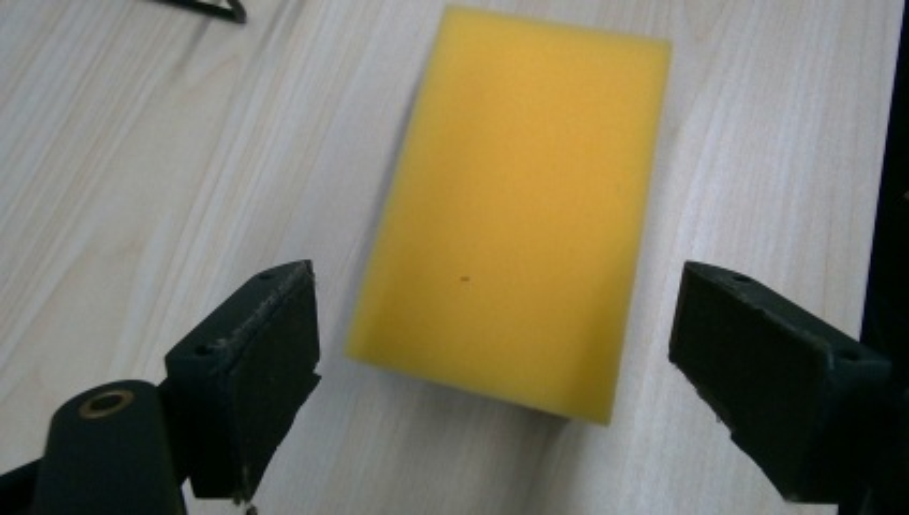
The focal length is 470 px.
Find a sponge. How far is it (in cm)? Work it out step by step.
Location: (515, 202)
Edges: (391, 187), (640, 234)
Span in the image = √((640 - 391)² + (234 - 187)²) = 253 px
Physical span ≈ 6.7 cm
Depth = focal length · physical span / span in the image = 470 · 6.7 / 253 = 12.4 cm
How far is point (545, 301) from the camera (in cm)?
11.8
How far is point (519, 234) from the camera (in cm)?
12.2
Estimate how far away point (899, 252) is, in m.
0.150
